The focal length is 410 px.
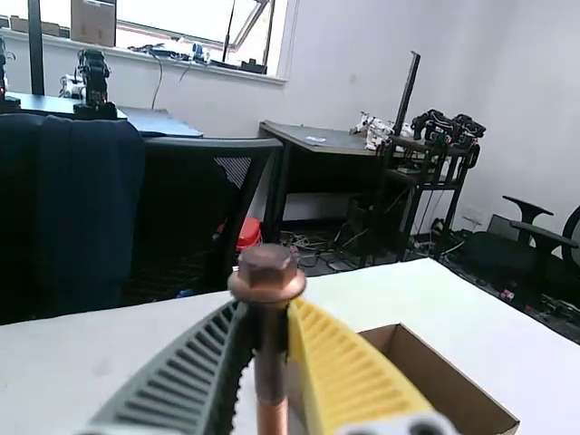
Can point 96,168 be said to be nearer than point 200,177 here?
Yes

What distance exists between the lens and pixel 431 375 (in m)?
0.45

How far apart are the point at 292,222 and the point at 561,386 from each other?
2.34 m

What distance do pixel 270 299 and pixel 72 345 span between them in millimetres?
379

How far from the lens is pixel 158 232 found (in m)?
0.70

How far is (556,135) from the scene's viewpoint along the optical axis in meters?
2.52

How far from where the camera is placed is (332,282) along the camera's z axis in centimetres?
71.7

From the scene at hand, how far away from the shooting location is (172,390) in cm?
8.3

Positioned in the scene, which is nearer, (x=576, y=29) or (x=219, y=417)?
(x=219, y=417)

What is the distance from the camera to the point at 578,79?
2.39 metres

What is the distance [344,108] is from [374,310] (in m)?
2.36

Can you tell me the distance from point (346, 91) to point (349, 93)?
0.03 meters

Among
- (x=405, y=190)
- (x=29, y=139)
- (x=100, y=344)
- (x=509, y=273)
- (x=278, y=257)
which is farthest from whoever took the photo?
(x=405, y=190)

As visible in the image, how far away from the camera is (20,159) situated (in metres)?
0.52

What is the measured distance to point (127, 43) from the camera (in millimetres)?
2224

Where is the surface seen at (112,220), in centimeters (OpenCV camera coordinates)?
(-25.5, 0.2, 58.7)

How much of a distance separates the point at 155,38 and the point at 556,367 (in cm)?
237.5

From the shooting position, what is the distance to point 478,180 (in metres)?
2.97

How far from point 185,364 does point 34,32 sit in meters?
1.87

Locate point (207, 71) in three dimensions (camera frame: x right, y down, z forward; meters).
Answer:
(-0.471, -0.842, 2.328)

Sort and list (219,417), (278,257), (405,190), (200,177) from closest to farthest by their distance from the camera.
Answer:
(219,417) → (278,257) → (200,177) → (405,190)

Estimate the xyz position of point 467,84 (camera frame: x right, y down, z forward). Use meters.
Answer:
(1.270, -0.972, 2.963)

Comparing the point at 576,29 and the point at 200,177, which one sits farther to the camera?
the point at 576,29
